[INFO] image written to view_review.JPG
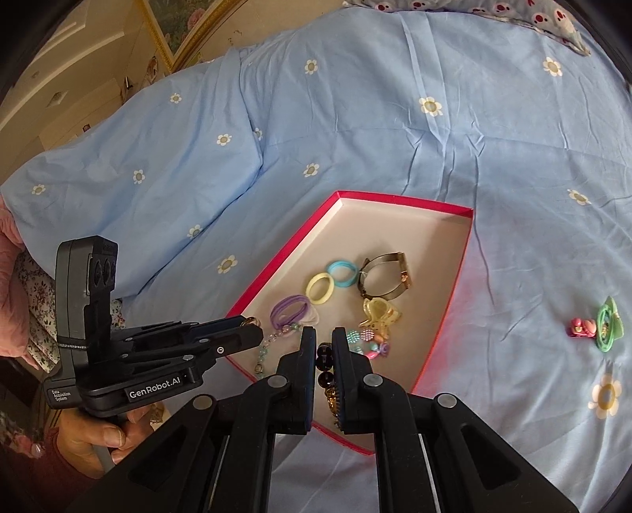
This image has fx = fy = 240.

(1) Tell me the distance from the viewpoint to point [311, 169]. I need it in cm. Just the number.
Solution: 57.5
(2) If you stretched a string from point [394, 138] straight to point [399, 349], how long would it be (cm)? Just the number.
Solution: 42.8
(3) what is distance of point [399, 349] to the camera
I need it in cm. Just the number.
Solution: 20.5
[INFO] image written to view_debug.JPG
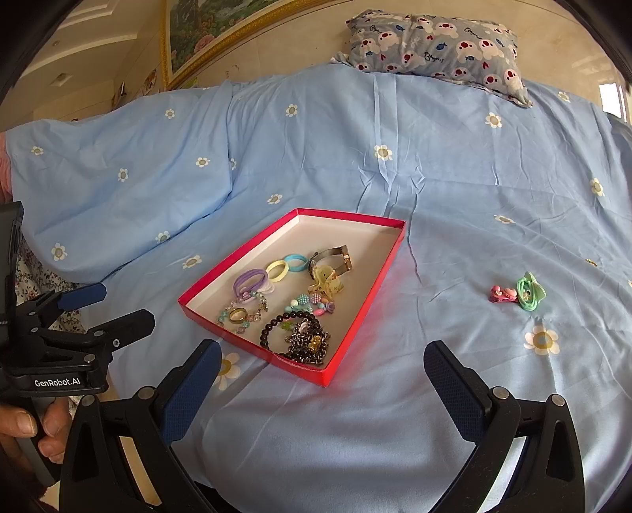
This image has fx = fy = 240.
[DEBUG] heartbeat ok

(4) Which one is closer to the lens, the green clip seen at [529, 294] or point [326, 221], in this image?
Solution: green clip seen at [529, 294]
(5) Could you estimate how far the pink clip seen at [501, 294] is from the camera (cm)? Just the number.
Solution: 22.4
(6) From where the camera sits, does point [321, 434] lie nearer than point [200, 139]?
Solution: yep
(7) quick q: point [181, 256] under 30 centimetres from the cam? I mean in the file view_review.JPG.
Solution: nope
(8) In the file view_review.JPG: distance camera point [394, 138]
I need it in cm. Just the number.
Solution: 44.0
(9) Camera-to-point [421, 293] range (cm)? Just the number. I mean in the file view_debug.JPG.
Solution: 26.7
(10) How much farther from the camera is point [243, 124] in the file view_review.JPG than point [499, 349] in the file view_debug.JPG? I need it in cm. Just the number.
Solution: 50.0
